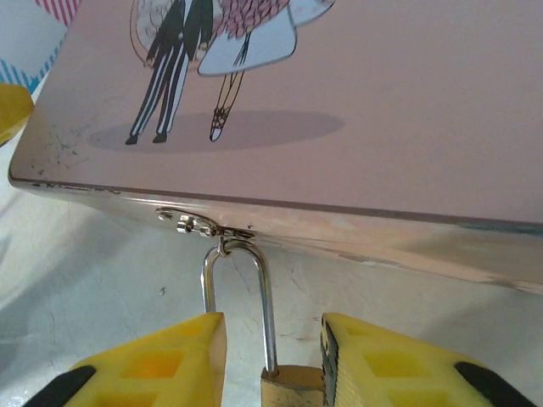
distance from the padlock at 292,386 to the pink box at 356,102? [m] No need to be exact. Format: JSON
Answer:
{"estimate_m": 0.10}
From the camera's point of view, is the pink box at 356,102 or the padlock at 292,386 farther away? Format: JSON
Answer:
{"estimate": "padlock"}
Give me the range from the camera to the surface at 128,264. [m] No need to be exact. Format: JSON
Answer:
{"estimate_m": 0.22}
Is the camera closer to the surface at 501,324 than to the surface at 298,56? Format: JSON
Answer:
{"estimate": false}
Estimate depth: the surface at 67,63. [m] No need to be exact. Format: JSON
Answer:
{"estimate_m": 0.17}
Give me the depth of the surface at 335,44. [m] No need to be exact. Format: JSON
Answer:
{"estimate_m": 0.08}
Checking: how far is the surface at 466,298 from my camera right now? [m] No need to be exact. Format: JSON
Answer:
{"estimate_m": 0.12}
